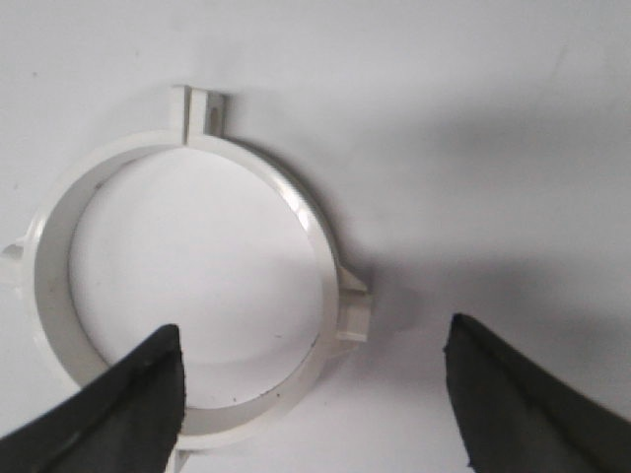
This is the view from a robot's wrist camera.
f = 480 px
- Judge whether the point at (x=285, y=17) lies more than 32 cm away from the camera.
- no
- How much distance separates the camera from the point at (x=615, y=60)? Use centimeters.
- around 16.6 cm
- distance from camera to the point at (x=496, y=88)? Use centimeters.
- around 17.2 cm
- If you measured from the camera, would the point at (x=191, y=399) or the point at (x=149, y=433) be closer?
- the point at (x=149, y=433)
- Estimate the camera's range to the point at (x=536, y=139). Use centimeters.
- around 17.2 cm
